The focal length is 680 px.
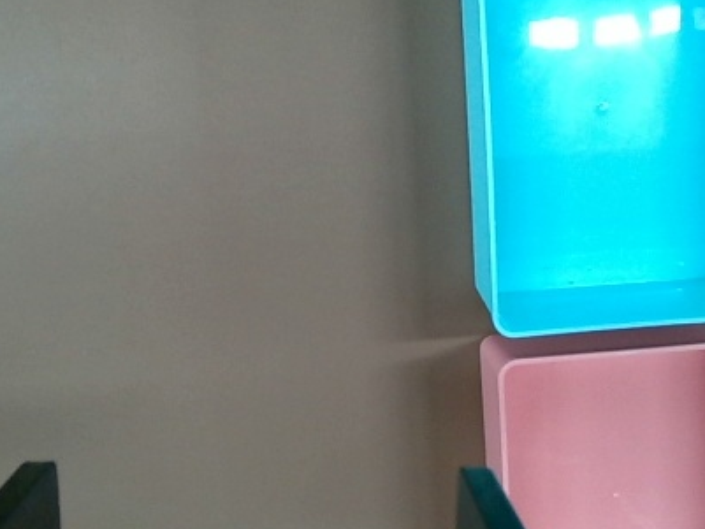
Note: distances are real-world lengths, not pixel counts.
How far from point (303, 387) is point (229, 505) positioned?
0.129 metres

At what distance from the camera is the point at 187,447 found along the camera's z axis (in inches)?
23.71

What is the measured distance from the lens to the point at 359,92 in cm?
56.1

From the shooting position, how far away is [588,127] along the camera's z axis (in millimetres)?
577

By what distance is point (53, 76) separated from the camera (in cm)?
54.6

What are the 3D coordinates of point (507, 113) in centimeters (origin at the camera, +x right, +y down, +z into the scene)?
(12.9, -12.7, 57.2)

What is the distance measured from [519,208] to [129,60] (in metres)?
0.350

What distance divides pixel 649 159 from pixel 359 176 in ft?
0.802

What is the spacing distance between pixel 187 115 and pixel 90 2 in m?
0.121

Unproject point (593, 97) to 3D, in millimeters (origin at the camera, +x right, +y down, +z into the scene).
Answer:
(200, -140, 573)

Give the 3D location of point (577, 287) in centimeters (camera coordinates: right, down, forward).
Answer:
(19.2, 1.9, 59.8)

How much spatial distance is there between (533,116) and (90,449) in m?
0.481

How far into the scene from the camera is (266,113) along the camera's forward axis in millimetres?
560

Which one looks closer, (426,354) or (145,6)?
(145,6)

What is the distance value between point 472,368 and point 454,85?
242 mm

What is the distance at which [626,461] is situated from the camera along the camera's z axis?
62.2cm

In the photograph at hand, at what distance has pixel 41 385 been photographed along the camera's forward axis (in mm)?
587

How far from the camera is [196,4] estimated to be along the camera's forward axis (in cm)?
54.3

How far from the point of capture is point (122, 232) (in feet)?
1.869

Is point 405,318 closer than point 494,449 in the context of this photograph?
No

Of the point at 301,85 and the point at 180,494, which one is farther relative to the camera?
the point at 180,494
